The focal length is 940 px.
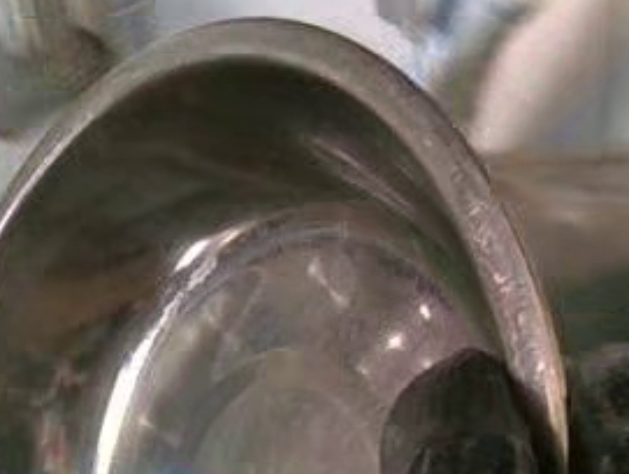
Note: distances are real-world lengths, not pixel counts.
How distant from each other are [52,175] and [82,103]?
1.7cm

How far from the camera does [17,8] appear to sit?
35.2cm

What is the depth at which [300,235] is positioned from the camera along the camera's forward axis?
16.9 cm

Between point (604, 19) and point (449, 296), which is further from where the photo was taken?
point (604, 19)

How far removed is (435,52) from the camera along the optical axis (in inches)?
11.42

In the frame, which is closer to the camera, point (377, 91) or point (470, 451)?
point (470, 451)

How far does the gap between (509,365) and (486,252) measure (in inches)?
0.48

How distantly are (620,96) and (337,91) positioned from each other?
27.5 centimetres

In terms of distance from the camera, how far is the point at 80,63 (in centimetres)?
38.4

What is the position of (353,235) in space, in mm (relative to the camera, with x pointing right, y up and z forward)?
(7, 0, 158)

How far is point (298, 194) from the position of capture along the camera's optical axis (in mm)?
167

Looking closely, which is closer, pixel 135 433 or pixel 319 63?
pixel 319 63

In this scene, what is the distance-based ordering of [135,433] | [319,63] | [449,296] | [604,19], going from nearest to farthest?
[319,63] < [449,296] < [135,433] < [604,19]

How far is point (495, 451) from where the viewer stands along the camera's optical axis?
72 mm

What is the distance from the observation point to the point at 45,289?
0.19m

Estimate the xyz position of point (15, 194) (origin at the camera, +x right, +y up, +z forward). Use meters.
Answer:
(-0.052, 0.007, 0.177)

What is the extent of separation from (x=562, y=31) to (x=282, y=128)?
240 mm

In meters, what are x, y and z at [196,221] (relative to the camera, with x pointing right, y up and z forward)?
(-0.022, 0.002, 0.183)

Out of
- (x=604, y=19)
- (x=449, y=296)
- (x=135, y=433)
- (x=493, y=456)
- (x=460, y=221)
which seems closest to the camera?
(x=493, y=456)

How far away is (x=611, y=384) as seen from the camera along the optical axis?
0.08 metres

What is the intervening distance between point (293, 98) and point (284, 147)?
21mm

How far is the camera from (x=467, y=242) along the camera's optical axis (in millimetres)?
94

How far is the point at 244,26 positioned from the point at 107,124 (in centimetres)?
4.1
